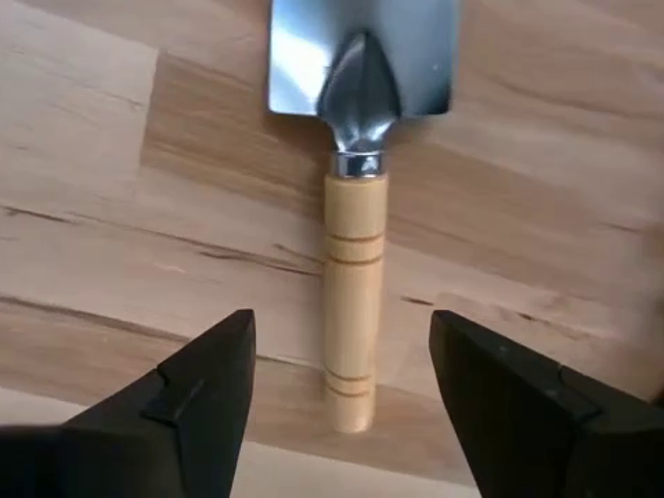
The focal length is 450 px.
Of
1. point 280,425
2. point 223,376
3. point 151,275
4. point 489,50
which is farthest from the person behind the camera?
point 280,425

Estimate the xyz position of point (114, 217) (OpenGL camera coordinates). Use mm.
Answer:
(-67, 10, -134)

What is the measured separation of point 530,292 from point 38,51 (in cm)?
16.4

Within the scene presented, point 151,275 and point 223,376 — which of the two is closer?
point 223,376

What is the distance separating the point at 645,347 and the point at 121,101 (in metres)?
0.194

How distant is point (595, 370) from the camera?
0.171 meters

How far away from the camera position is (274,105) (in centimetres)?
11.9

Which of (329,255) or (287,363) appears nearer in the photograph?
(329,255)

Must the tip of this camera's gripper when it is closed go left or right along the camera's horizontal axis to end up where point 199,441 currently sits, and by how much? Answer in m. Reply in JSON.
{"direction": "left", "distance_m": 0.024}

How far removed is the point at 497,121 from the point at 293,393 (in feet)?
0.385

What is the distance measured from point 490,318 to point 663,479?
0.369 ft

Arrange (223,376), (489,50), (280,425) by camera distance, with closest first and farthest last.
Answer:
(223,376)
(489,50)
(280,425)

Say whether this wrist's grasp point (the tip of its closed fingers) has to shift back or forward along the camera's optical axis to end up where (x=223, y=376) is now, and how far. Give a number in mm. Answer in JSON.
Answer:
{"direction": "back", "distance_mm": 34}

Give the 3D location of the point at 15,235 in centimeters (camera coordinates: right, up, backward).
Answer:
(-10.0, 0.4, -13.5)

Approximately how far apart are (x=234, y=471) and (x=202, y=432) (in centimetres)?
2.5

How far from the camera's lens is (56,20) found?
0.359 feet

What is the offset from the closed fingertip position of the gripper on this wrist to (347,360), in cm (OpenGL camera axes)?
(0.1, -1.8, -4.0)

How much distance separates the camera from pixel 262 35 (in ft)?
0.375

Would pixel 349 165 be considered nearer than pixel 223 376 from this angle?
No

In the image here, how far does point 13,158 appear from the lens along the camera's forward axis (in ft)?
0.407

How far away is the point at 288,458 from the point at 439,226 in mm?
117

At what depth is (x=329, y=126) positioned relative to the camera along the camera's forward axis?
119 millimetres

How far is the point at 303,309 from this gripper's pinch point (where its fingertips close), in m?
0.046

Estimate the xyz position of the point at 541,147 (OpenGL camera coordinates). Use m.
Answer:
(0.060, 0.029, -0.132)

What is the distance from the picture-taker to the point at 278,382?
0.549ft

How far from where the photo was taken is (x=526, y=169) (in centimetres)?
13.5

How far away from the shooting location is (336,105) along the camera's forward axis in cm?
11.7
